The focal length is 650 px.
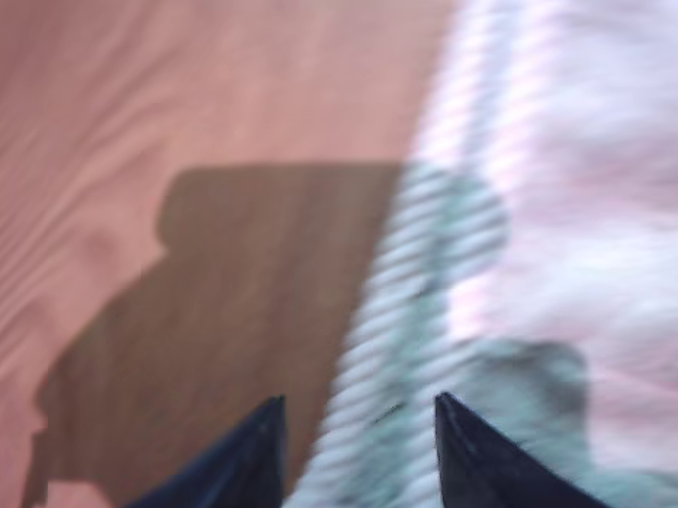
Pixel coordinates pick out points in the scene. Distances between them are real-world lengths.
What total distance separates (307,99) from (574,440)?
11.7cm

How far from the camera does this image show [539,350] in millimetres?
163

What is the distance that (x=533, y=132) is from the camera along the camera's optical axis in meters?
0.17

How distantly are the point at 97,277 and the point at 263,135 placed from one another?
66mm

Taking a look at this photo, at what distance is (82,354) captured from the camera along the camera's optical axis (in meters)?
0.20

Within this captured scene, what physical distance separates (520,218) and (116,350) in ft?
0.39

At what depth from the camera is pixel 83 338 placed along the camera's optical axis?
196 millimetres

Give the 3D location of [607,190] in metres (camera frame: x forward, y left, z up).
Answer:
(0.159, -0.065, 0.015)

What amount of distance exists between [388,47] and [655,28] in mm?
70

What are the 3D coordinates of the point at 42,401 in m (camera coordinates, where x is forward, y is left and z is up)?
(0.195, 0.088, -0.044)

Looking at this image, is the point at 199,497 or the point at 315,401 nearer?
the point at 199,497

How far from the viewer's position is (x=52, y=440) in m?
0.19

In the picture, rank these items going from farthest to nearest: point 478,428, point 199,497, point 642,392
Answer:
point 642,392 > point 478,428 > point 199,497

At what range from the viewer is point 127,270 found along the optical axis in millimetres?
196

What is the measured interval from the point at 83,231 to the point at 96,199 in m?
0.01

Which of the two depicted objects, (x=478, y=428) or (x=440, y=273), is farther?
(x=440, y=273)

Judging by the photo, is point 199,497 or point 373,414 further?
point 373,414

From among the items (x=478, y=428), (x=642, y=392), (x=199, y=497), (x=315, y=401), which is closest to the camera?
(x=199, y=497)

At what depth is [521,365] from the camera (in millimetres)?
164

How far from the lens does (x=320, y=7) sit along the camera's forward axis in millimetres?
198

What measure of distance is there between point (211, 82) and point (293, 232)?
5.5 centimetres

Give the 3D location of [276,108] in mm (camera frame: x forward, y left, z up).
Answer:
(195, 18, 43)

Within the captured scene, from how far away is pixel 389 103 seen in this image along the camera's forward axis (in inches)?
7.40
